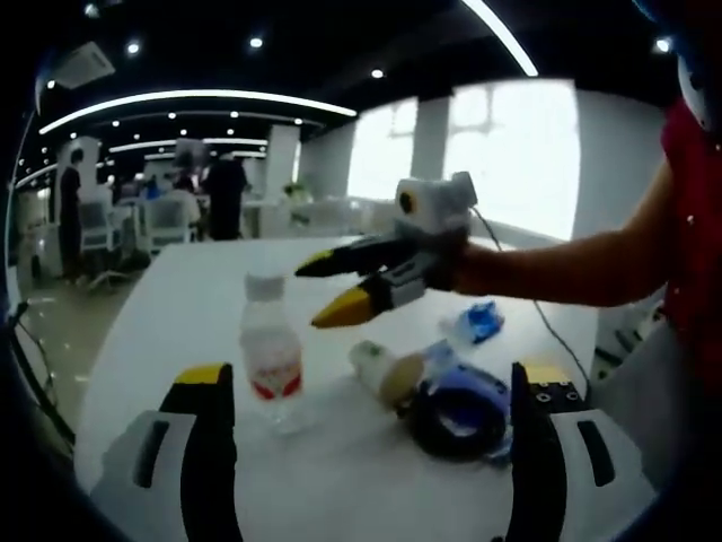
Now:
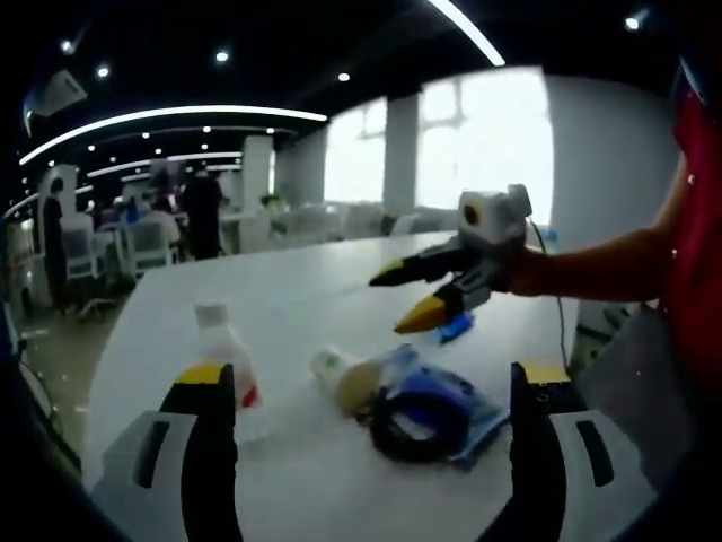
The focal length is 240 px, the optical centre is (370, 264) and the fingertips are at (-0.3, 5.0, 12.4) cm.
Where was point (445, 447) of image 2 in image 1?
[484, 445]
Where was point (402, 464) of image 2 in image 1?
[441, 460]
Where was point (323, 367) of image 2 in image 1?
[365, 358]
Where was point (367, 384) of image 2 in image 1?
[410, 378]
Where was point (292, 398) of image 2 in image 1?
[332, 388]
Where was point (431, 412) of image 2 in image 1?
[470, 410]
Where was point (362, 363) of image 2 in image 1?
[406, 356]
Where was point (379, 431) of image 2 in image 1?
[420, 427]
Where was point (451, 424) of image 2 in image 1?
[490, 422]
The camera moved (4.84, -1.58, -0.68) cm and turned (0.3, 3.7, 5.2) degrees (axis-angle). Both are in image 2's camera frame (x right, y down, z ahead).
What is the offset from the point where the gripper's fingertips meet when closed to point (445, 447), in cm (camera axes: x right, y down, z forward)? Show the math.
Match in image 1: (484, 445)
Lens distortion: too large to triangulate
Depth by eye ≈ 20.1 cm
Right of the camera ≈ 8.3 cm
Down from the camera ≈ 20.5 cm
From the fingertips = (right, down, depth) - fingertips = (8.3, 20.5, 20.1) - (-0.3, 5.0, 12.4) = (8.6, 15.5, 7.7) cm
Between the fingers? no
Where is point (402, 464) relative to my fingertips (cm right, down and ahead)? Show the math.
Match in image 1: (441, 460)
Lens distortion: too large to triangulate
Depth by eye ≈ 19.1 cm
Right of the camera ≈ 3.4 cm
Down from the camera ≈ 21.6 cm
From the fingertips = (right, down, depth) - fingertips = (3.4, 21.6, 19.1) - (-0.3, 5.0, 12.4) = (3.7, 16.6, 6.7) cm
Between the fingers? no
